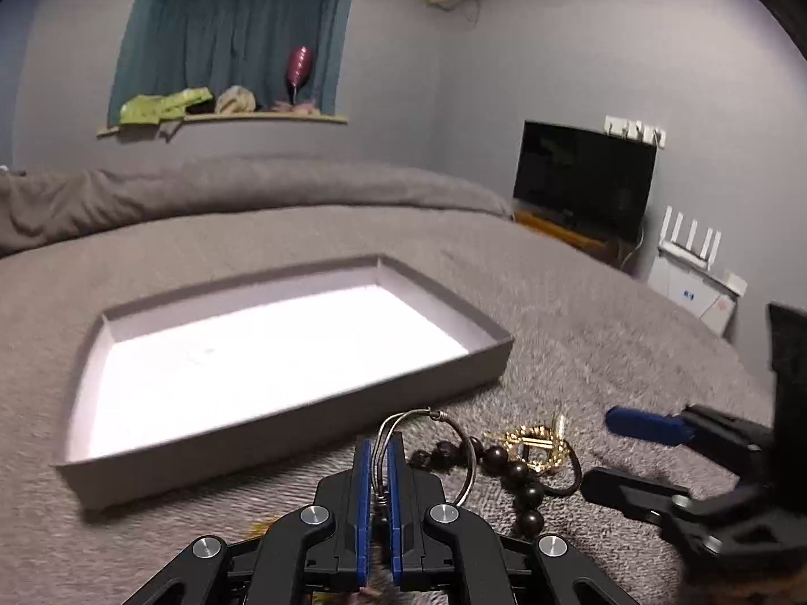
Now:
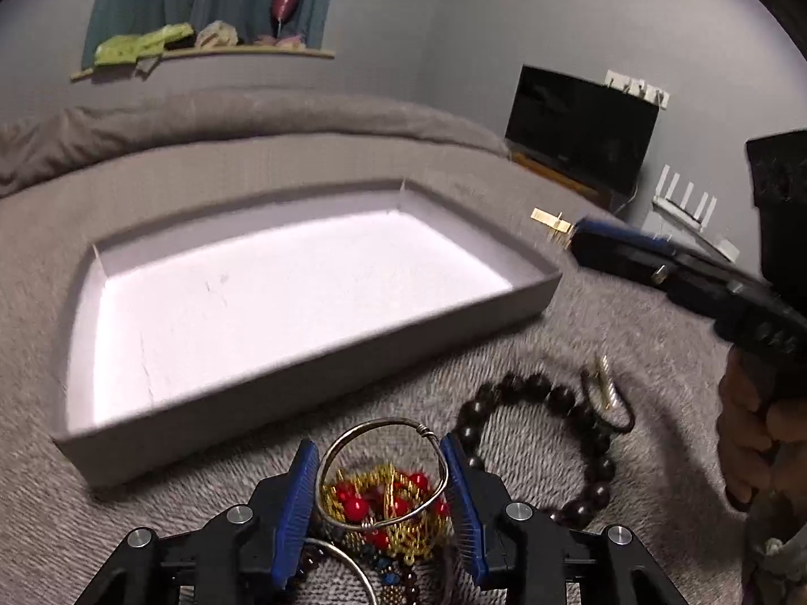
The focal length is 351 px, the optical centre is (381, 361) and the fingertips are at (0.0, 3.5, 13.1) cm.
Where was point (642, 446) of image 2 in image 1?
[587, 508]
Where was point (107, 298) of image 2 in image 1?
[113, 358]
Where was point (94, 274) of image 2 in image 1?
[103, 339]
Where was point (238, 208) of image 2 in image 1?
[232, 286]
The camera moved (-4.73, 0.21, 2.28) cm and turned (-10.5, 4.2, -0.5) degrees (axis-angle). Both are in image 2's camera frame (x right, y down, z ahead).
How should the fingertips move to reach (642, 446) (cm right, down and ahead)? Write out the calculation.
Same point in image 1: (587, 508)
Lens distortion: too large to triangulate
Estimated depth ~ 16.0 cm
Right of the camera ~ 15.4 cm
Down from the camera ~ 5.1 cm
Offset = (right, down, depth) - fingertips = (15.4, 5.1, 16.0) - (0.0, 3.5, 13.1) = (15.4, 1.6, 2.9) cm
Between the fingers? no
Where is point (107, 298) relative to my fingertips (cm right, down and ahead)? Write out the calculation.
Same point in image 1: (113, 358)
Lens distortion: too large to triangulate
Estimated depth ~ 18.8 cm
Right of the camera ~ -19.2 cm
Down from the camera ~ -4.4 cm
Offset = (right, down, depth) - fingertips = (-19.2, -4.4, 18.8) - (0.0, 3.5, 13.1) = (-19.2, -7.9, 5.7) cm
Between the fingers? no
